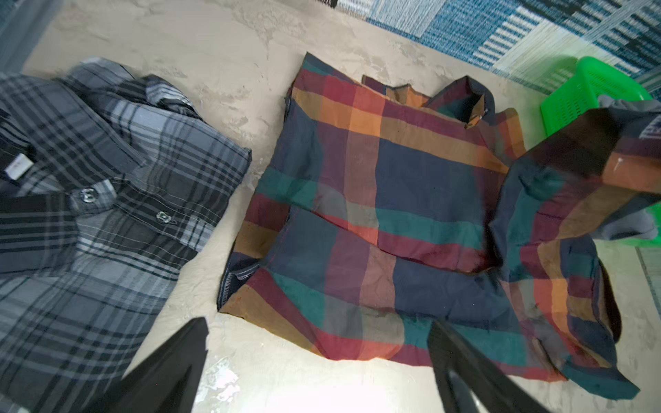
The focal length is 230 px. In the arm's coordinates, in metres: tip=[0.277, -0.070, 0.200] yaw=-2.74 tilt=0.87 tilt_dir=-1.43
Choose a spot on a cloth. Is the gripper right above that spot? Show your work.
Cloth: pixel (389, 237)
Going straight down, the gripper lands at: (268, 308)
Gap right in the image ≈ 0.159 m
Gap up in the image ≈ 0.081 m
Image right, in the arm's axes = (cos(yaw), sin(yaw)) = (cos(-2.74), sin(-2.74)) = (-0.920, -0.391)
Image up, in the arm's axes = (-sin(yaw), cos(yaw)) = (0.391, -0.920)
Move = gap right × image right + gap up × image up = 0.159 × (-0.920, -0.391) + 0.081 × (0.391, -0.920) = (-0.115, -0.137) m
New position = tip + move = (0.277, -0.070) + (-0.115, -0.137) = (0.162, -0.207) m
Length of the move = √((-0.115)² + (-0.137)²) = 0.179 m
Lined up (within 0.02 m)? 0.179 ≥ 0.02, so no
